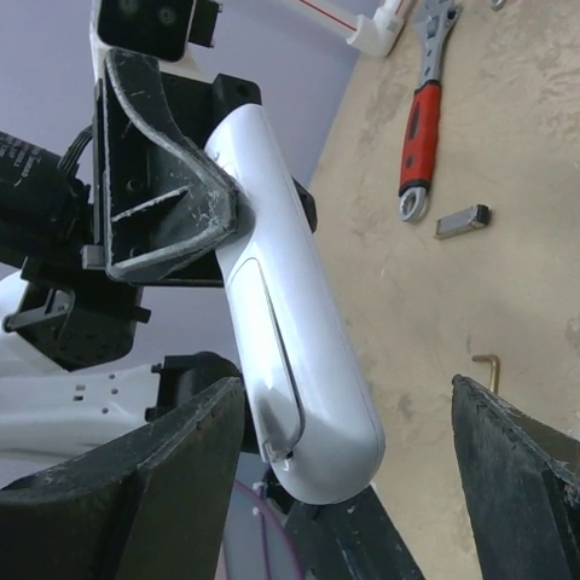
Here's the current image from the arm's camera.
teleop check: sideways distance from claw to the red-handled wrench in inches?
2.3 inches to the right or so.
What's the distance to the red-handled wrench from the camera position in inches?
About 18.0 inches from the camera.
